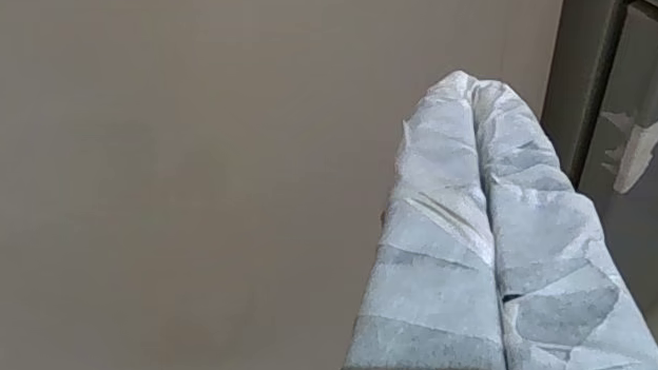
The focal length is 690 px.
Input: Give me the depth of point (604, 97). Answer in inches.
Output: 23.4 inches
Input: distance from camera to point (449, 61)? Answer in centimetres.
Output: 49.3 centimetres
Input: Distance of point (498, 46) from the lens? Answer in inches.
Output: 20.8 inches
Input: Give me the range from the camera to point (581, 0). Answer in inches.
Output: 21.2 inches
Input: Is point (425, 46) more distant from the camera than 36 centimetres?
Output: Yes
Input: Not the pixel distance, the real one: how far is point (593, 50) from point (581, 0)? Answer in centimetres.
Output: 4.7 centimetres
